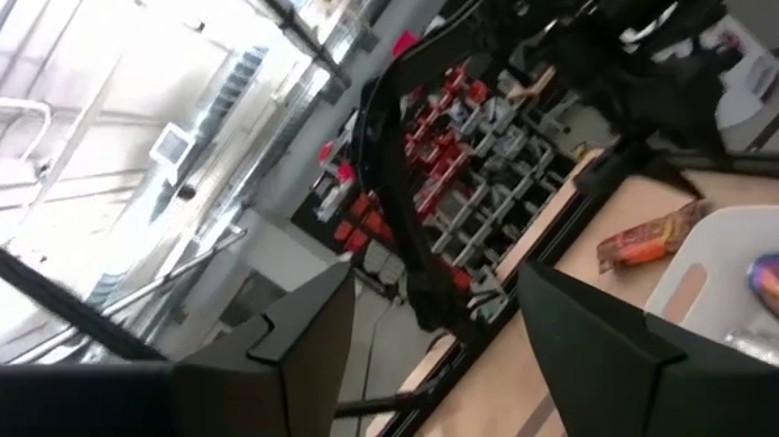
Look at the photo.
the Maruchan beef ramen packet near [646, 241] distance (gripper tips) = 44.9 centimeters
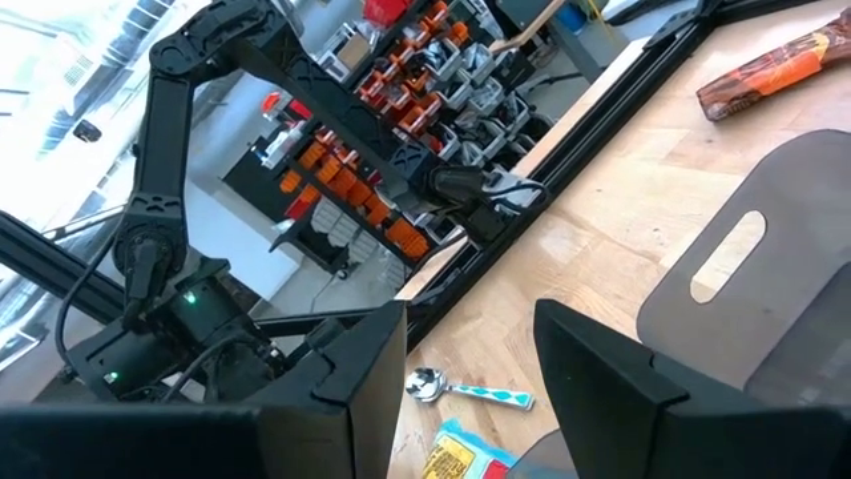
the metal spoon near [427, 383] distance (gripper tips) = 36.8 centimeters
